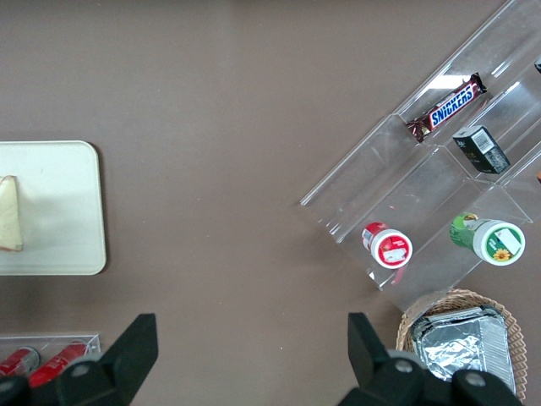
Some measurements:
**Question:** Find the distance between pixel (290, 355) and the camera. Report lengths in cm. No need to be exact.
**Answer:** 66 cm

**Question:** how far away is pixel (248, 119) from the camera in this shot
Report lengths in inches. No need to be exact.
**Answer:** 24 in

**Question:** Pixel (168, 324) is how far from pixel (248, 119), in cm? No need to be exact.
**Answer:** 43 cm

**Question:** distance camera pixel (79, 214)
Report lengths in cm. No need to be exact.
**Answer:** 64 cm

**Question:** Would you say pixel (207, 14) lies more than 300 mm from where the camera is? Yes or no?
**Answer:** yes

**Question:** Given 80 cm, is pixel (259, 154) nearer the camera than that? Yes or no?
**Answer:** yes

